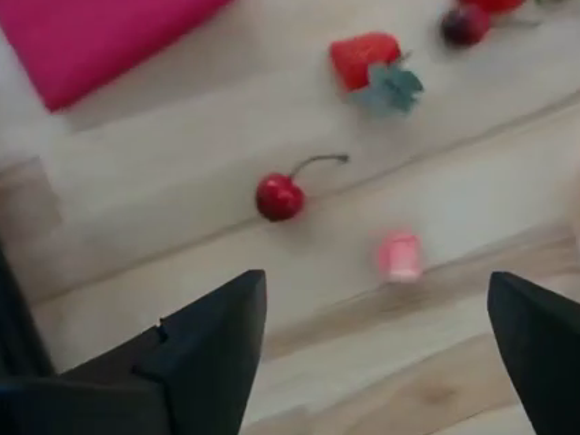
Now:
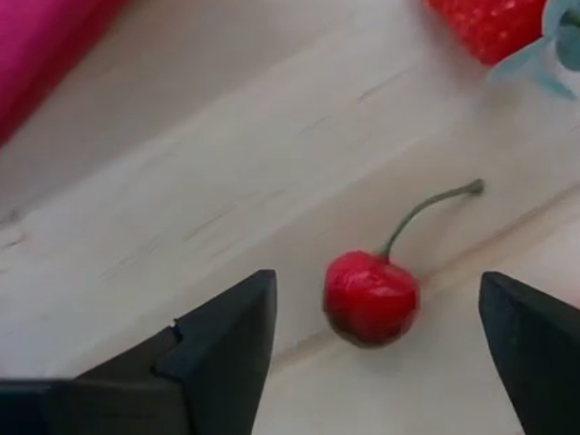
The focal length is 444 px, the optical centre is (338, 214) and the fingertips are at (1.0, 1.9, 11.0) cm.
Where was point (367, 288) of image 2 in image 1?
[278, 191]
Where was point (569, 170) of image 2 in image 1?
[391, 160]
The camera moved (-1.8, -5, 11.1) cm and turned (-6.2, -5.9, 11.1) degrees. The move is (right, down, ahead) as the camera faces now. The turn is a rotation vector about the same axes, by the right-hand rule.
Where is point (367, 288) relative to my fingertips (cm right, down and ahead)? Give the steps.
Same point in image 1: (278, 191)
Lens distortion: small
Corrected for the turn = (278, 191) rotated by (6.2, 5.9, -11.1) degrees = (316, 151)
Parallax in y = 151 − 288 = -137 px
Pixels from centre = 151 − 214 = -63 px
Depth = (focal length × move down − pixels from centre × move ahead) ÷ parallax = (444 × (-5) − (-63) × 11.1) ÷ (-137) = (-2220 − (-699.3)) ÷ (-137) = -1520.7 ÷ (-137) = 11.1 cm
Right of the camera = (x − centre x) × depth ÷ focal length = (367 − 338) × 11.1 ÷ 444 = 0.7 cm
Down from the camera = (y − centre y) × depth ÷ focal length = (288 − 214) × 11.1 ÷ 444 = 1.8 cm
Offset = (right, down, depth) − fingertips = (0.7, 1.8, 11.1) − (1.0, 1.9, 11.0) = (-0.3, -0.1, 0.1) cm
Between the fingers? yes
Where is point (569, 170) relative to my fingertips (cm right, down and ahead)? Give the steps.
Same point in image 1: (391, 160)
Lens distortion: small
Corrected for the turn = (391, 160) rotated by (6.2, 5.9, -11.1) degrees = (423, 95)
Parallax in x = 423 − 569 = -146 px
Pixels from centre = 423 − 338 = 85 px
Depth = (focal length × move right − pixels from centre × move ahead) ÷ parallax = (444 × (-1.8) − 85 × 11.1) ÷ (-146) = (-799.2 − 943.5) ÷ (-146) = -1742.7 ÷ (-146) = 11.9 cm
Right of the camera = (x − centre x) × depth ÷ focal length = (569 − 338) × 11.9 ÷ 444 = 6.2 cm
Down from the camera = (y − centre y) × depth ÷ focal length = (170 − 214) × 11.9 ÷ 444 = -1.2 cm
Offset = (right, down, depth) − fingertips = (6.2, -1.2, 11.9) − (1.0, 1.9, 11.0) = (5.2, -3.1, 0.9) cm
Between the fingers? no
